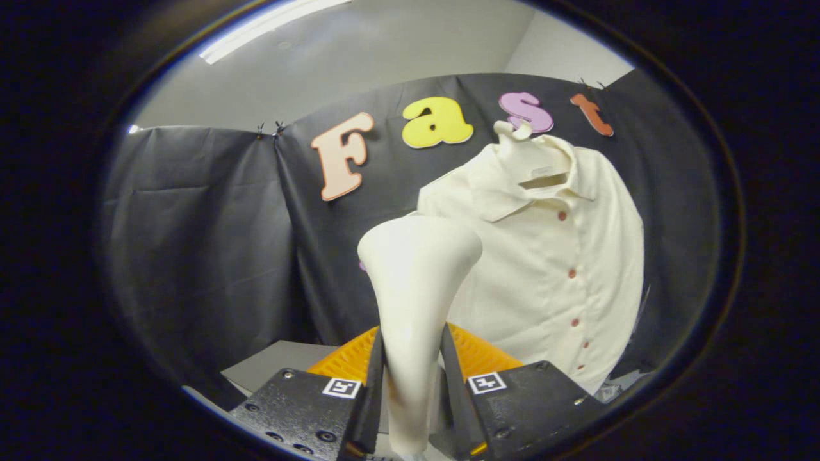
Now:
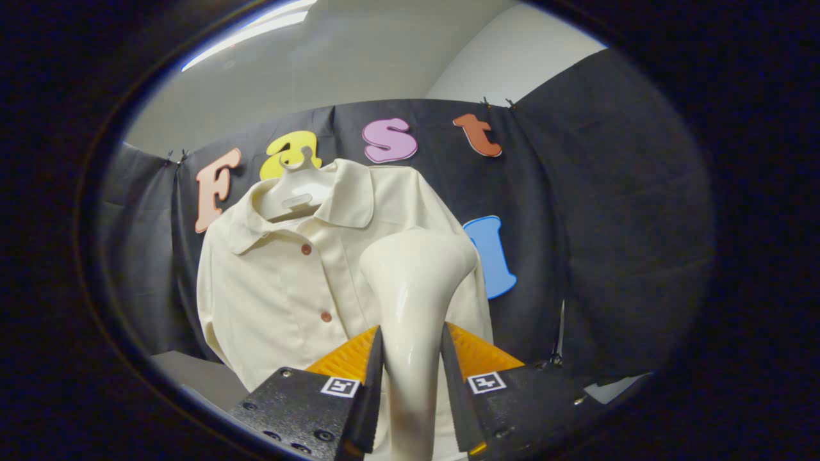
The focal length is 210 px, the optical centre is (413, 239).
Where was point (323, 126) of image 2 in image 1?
[457, 94]
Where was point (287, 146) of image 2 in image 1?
[427, 111]
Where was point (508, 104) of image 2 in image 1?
[601, 86]
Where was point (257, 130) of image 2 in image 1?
[375, 96]
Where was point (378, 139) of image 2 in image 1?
[517, 110]
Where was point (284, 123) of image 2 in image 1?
[408, 89]
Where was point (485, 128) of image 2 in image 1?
[595, 108]
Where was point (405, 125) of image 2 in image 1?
[535, 100]
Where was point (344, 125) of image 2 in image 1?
[477, 94]
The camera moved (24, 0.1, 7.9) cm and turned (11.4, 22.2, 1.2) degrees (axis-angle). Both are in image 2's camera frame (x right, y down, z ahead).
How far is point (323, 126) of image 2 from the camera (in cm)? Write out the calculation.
In image 1: (457, 94)
Lens distortion: too large to triangulate
Depth by eye ≈ 64.5 cm
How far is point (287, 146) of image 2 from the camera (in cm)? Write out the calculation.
In image 1: (427, 111)
Lens distortion: too large to triangulate
Depth by eye ≈ 58.7 cm
